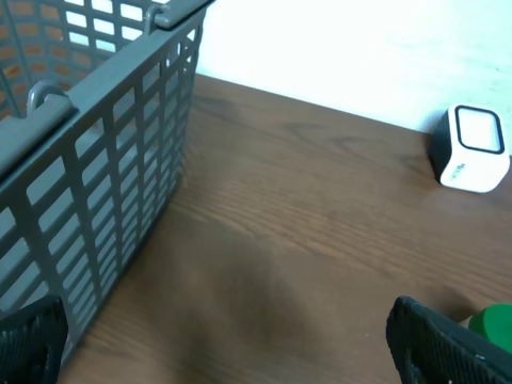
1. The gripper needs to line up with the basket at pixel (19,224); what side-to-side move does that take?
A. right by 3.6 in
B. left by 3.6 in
B
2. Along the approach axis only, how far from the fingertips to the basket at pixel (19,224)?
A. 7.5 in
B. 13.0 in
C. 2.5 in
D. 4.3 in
C
